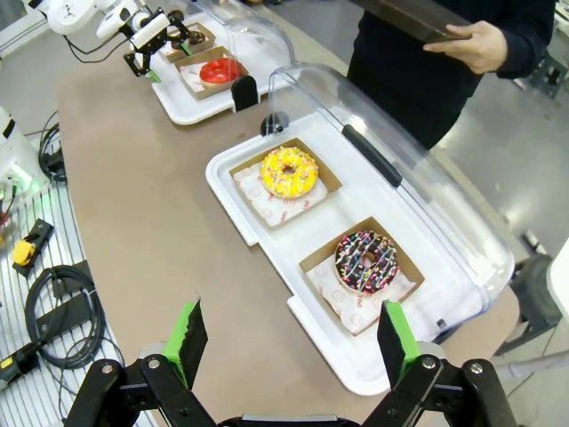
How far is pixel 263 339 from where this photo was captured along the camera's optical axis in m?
0.430

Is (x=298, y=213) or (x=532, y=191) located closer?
(x=298, y=213)

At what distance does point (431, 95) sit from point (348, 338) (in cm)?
51.6

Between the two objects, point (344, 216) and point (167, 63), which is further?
point (167, 63)

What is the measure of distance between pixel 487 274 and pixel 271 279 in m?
0.300

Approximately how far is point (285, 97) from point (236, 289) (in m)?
0.308

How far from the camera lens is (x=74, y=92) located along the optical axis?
2.257ft

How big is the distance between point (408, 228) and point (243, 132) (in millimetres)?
355

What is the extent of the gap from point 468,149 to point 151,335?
6.813 ft

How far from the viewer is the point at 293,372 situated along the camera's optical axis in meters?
0.410

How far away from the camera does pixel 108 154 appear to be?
1.915ft

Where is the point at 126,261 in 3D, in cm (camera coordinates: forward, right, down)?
(47.9, -25.8, 6.6)

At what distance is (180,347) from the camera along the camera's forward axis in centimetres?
10.0

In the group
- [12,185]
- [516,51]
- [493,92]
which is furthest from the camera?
[493,92]

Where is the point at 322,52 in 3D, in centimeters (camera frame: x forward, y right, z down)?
(212.6, 27.2, -122.9)

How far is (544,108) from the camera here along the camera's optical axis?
7.169 feet

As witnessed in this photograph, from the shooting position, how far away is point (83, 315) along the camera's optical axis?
554 mm

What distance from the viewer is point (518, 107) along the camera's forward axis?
2.127 meters

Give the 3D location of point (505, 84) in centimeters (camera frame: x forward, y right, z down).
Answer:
(226.3, 201.2, -123.4)

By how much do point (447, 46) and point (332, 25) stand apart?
8.396ft

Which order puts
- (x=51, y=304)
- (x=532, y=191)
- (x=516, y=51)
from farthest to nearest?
(x=532, y=191), (x=51, y=304), (x=516, y=51)

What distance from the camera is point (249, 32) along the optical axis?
0.561m
